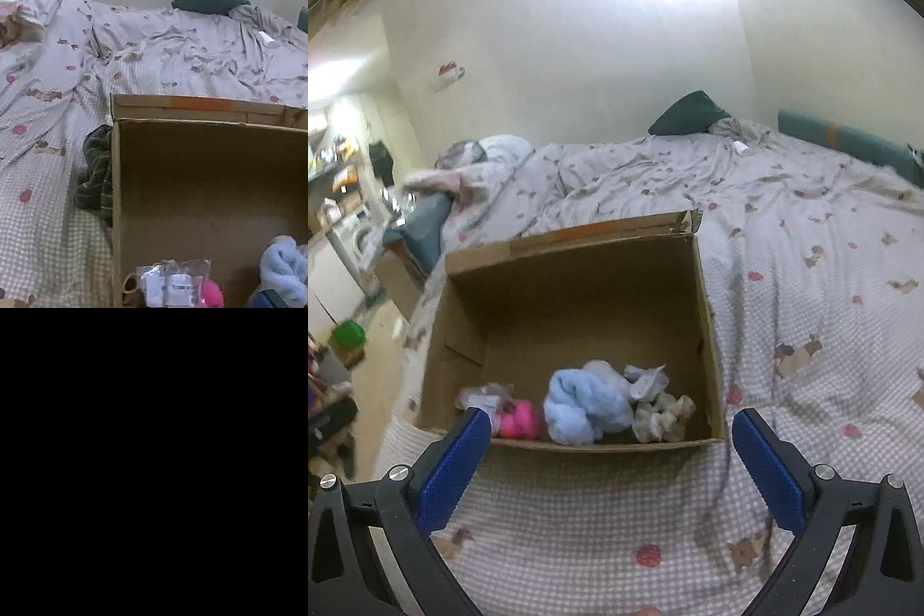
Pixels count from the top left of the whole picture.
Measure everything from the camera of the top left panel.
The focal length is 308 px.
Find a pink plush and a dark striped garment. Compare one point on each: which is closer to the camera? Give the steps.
Pink plush: at (210, 295), depth ≈ 27.5 cm
Dark striped garment: at (95, 171), depth ≈ 38.5 cm
Depths: 27.5 < 38.5
Answer: pink plush
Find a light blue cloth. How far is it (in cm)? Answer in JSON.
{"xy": [284, 268], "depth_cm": 24.5}
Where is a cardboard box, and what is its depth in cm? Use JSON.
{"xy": [241, 181], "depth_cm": 37.6}
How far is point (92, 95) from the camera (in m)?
0.64
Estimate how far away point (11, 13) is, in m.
0.56
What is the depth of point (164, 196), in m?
0.36
